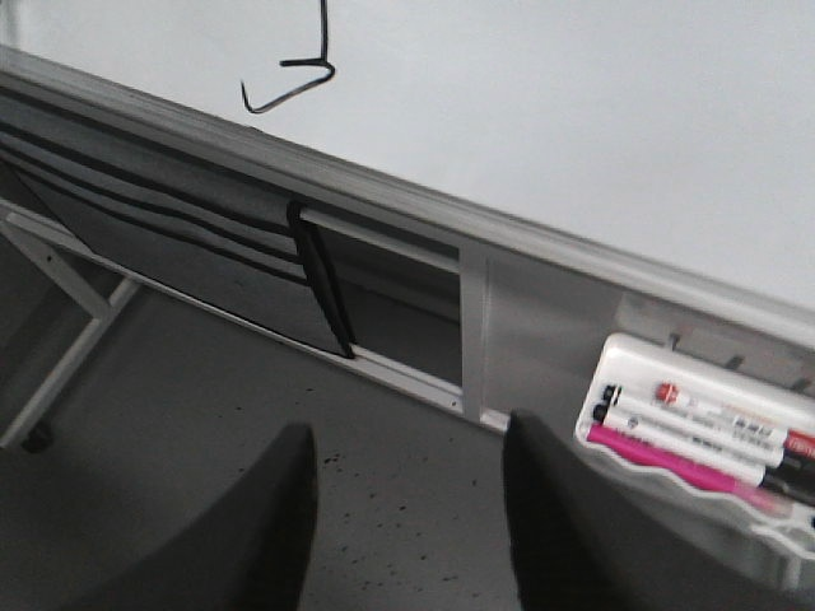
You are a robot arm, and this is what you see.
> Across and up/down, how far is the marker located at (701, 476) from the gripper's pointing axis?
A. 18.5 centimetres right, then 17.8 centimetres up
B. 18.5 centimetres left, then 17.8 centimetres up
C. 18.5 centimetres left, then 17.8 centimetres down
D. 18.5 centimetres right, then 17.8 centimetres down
D
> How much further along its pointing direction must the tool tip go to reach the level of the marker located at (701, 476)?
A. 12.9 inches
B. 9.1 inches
B
